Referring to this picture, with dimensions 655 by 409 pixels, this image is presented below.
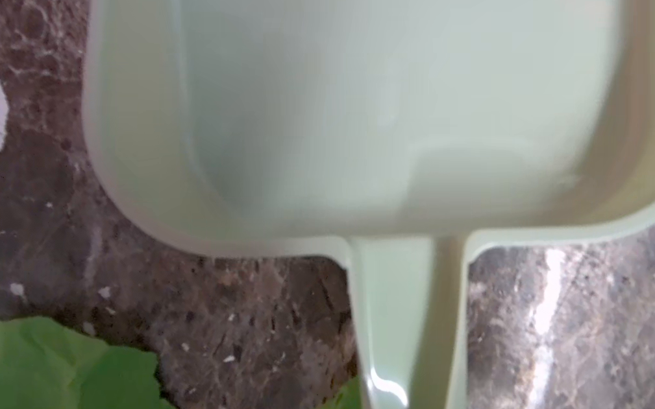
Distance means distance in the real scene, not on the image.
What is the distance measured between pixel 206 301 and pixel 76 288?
0.040 meters

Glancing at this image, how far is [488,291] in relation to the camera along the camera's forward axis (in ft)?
0.400

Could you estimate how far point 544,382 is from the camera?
0.395ft

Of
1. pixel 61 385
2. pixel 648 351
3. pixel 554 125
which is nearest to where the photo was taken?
pixel 554 125

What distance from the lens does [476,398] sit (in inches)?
4.93

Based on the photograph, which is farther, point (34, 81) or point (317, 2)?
point (34, 81)

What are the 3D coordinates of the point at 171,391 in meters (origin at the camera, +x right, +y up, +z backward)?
(-0.046, -0.054, -0.148)

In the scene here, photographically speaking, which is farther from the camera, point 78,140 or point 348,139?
point 78,140

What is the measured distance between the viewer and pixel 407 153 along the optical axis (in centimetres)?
9.7

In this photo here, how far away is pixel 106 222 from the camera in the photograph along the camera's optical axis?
0.484 feet

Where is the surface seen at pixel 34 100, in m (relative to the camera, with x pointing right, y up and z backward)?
(-0.083, 0.029, -0.149)

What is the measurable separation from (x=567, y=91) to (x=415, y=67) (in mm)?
35

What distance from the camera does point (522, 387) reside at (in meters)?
0.122

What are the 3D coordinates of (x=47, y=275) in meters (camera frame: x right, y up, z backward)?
(-0.082, -0.020, -0.153)

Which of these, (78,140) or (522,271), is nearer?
(522,271)

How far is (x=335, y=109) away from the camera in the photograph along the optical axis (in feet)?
0.333

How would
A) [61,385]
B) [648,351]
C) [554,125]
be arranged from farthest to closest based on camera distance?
[61,385], [648,351], [554,125]

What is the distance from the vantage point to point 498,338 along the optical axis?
0.402ft

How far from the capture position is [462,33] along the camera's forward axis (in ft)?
0.313

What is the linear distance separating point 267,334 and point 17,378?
67mm

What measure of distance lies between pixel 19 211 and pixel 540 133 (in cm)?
15.2

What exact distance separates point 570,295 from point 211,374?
111 millimetres

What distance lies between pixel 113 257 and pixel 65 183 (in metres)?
0.025
